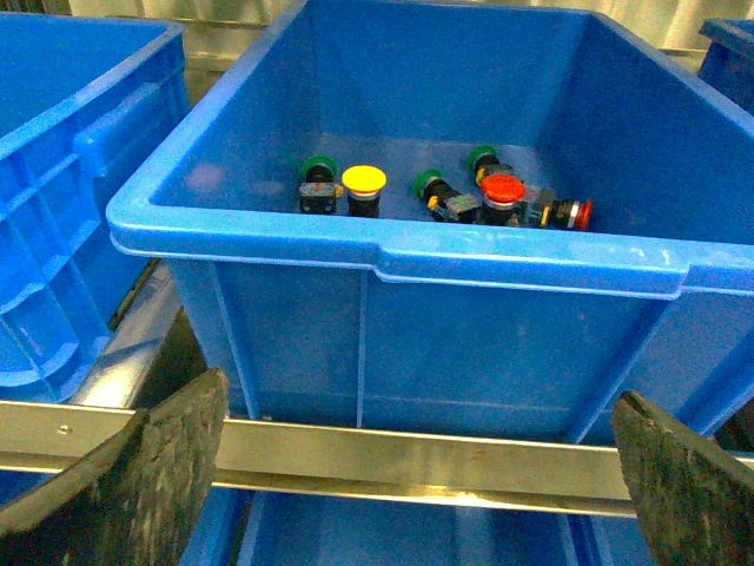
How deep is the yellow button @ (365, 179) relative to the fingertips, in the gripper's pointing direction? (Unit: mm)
About 354 mm along the axis.
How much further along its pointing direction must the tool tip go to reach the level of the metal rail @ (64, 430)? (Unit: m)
Approx. 0.123 m.
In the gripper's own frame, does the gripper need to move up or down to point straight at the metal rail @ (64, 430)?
For pointing at the metal rail @ (64, 430), the required vertical shift in the end effector's frame is down.
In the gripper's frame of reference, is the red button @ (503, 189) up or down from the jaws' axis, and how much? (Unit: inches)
In the gripper's frame, the vertical correction needed to align with the red button @ (503, 189) is 2.8 in down.
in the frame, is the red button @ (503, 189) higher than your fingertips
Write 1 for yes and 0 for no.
1.
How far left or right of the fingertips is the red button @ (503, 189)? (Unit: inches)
4.4 in to the right to line up with the red button @ (503, 189).
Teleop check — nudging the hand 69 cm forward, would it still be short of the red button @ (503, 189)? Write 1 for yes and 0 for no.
0
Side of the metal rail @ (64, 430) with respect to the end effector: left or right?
The metal rail @ (64, 430)? left.
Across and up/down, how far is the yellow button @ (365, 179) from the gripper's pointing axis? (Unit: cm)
To center the yellow button @ (365, 179) on the tool axis, the gripper moves 1.7 cm to the left and 6.3 cm down.
